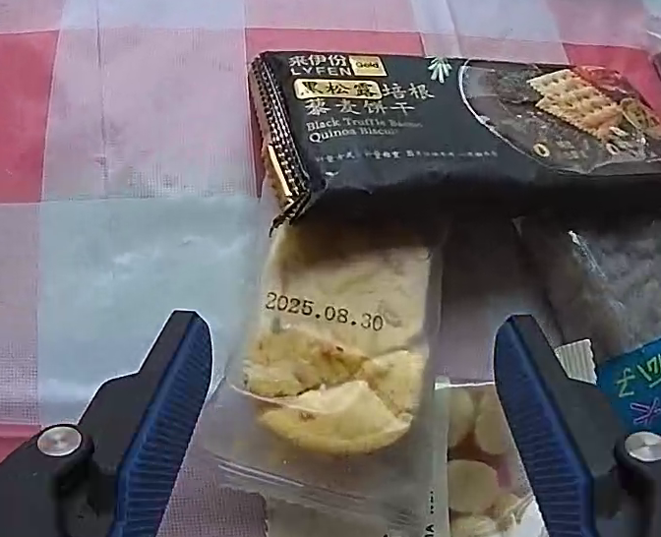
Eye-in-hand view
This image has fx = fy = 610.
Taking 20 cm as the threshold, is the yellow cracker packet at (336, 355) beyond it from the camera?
No.
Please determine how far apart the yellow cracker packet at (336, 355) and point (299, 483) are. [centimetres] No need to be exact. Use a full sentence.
The yellow cracker packet at (336, 355) and point (299, 483) sit about 3 cm from each other.
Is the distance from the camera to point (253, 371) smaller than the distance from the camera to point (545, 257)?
Yes.
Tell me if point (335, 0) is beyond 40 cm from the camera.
No.
